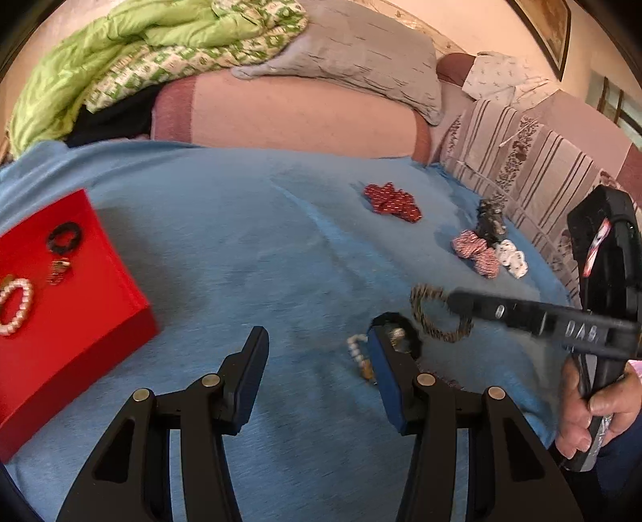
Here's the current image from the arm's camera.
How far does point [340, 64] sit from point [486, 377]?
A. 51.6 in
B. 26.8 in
B.
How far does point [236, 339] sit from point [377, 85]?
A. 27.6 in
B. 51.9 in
A.
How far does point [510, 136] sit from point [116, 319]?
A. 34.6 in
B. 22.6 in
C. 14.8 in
A.
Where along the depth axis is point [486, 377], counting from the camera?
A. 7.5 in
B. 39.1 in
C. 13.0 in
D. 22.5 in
A.
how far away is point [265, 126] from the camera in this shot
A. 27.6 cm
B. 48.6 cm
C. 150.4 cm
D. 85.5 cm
B.
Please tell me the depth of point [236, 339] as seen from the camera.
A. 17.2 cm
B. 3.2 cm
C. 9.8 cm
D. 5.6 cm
A.
